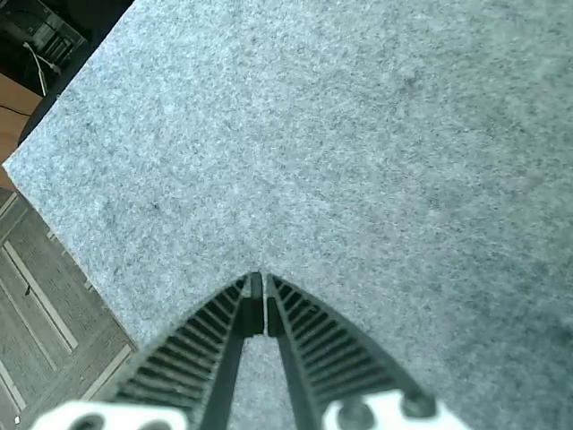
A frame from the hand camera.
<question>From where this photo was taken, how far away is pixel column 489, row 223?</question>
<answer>The estimated depth of pixel column 489, row 223 from the camera is 8.9in.</answer>
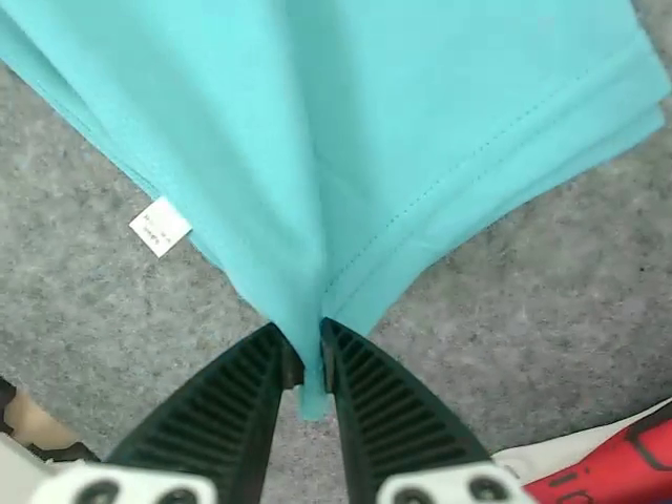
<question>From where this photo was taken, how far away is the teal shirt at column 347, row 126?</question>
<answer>The estimated depth of the teal shirt at column 347, row 126 from the camera is 5.7in.</answer>
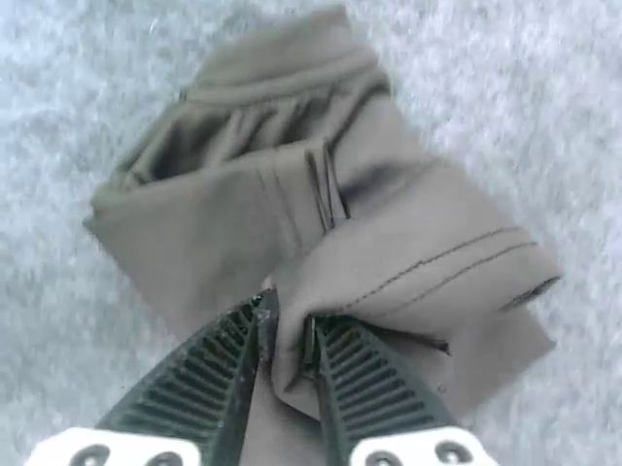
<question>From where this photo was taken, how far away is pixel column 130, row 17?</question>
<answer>The estimated depth of pixel column 130, row 17 from the camera is 6.8in.</answer>
